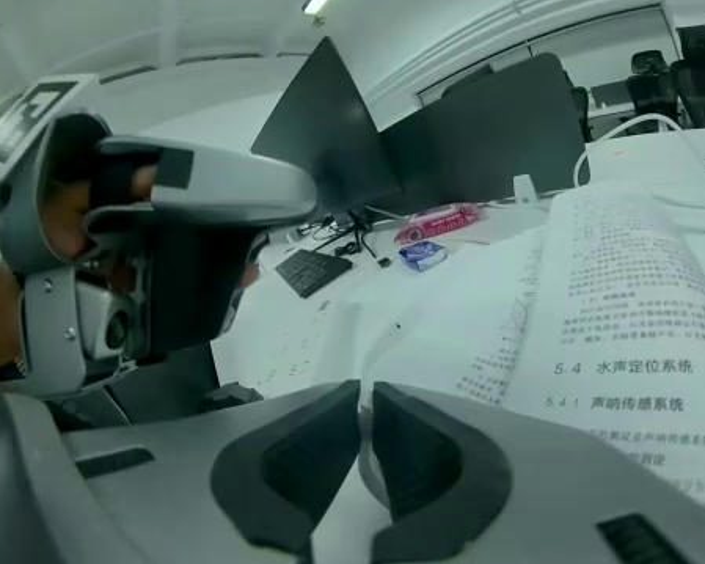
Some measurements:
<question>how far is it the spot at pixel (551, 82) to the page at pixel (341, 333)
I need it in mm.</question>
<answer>508</answer>
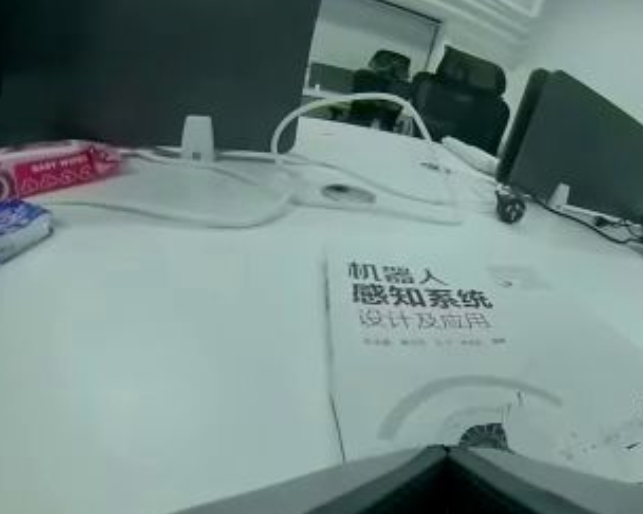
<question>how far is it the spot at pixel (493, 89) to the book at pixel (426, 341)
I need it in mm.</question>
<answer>1515</answer>
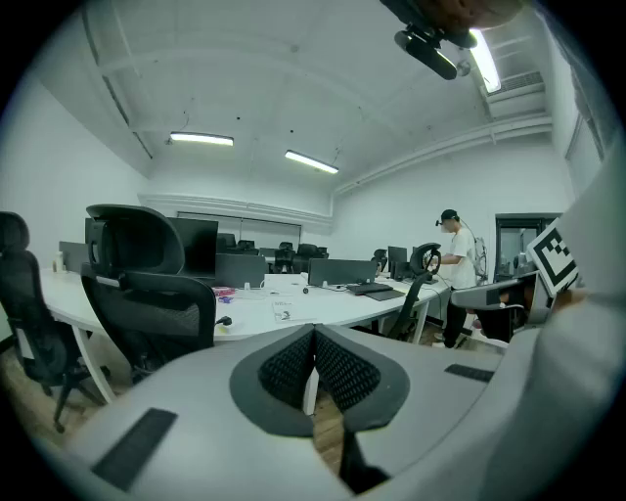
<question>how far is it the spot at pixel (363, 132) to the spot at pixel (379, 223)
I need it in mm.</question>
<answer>1954</answer>
